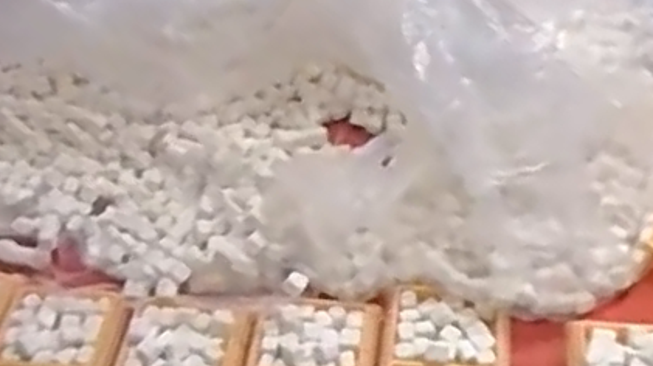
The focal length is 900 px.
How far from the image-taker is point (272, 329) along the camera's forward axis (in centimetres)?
57.4

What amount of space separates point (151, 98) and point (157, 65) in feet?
0.090

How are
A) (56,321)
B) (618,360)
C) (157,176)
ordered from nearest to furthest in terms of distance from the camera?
(618,360) → (56,321) → (157,176)

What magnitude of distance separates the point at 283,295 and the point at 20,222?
20.3 centimetres

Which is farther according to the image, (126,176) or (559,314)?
(126,176)

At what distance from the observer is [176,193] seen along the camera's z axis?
65.5 centimetres

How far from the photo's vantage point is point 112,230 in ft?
2.088

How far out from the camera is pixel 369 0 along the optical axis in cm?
59.6

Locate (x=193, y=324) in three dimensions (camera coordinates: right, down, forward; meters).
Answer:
(-0.085, 0.090, 0.579)

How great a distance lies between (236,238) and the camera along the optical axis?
2.006ft

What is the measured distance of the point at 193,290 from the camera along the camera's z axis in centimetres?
59.2

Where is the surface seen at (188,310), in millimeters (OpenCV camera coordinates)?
(-88, 82, 584)

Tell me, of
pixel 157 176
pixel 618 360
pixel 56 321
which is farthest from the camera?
pixel 157 176

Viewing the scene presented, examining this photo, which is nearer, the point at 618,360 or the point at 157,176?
the point at 618,360

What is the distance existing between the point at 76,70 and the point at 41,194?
0.125 meters

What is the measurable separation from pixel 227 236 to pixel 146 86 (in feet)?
0.578

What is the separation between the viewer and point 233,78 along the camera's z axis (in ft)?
2.339

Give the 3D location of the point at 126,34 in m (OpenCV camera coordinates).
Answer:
(-0.156, -0.116, 0.709)

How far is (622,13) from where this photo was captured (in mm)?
687

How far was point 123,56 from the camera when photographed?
0.732m

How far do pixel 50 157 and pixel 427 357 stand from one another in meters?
0.325

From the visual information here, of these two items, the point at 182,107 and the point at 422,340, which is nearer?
the point at 422,340

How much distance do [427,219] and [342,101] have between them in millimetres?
157
